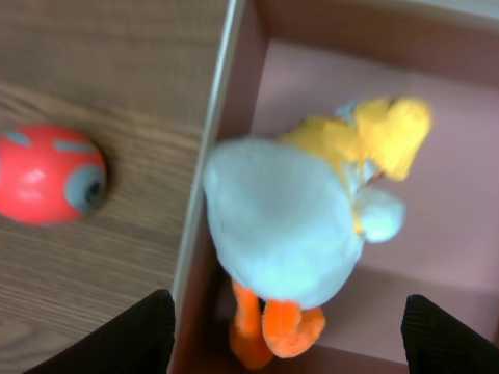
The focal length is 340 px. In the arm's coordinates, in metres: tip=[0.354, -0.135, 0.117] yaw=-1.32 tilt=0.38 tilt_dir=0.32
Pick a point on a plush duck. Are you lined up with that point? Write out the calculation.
Plush duck: at (297, 211)
Where the gripper would land: (291, 267)
Offset right in the image ≈ 0.003 m
Offset up in the image ≈ 0.022 m
Image right, in the arm's axes = (cos(yaw), sin(yaw)) = (cos(-1.32), sin(-1.32)) = (0.248, -0.969)
Image up, in the arm's axes = (-sin(yaw), cos(yaw)) = (0.969, 0.248)
Move = offset right × image right + offset up × image up = 0.003 × (0.248, -0.969) + 0.022 × (0.969, 0.248) = (0.022, 0.003) m
Goal = tip + move = (0.354, -0.135) + (0.022, 0.003) = (0.376, -0.132) m
Length of the move = √(0.022² + 0.003²) = 0.022 m
Lined up (within 0.02 m)? 0.022 ≥ 0.02, so no
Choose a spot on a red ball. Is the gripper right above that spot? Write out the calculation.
Red ball: at (42, 183)
Where the gripper would land: (291, 267)
Offset right in the image ≈ -0.128 m
Offset up in the image ≈ 0.029 m
Image right, in the arm's axes = (cos(yaw), sin(yaw)) = (cos(-1.32), sin(-1.32)) = (0.248, -0.969)
Image up, in the arm's axes = (-sin(yaw), cos(yaw)) = (0.969, 0.248)
Move = offset right × image right + offset up × image up = -0.128 × (0.248, -0.969) + 0.029 × (0.969, 0.248) = (-0.004, 0.131) m
Goal = tip + move = (0.354, -0.135) + (-0.004, 0.131) = (0.350, -0.004) m
Length of the move = √((-0.004)² + 0.131²) = 0.131 m
Lined up (within 0.02 m)? 0.131 ≥ 0.02, so no
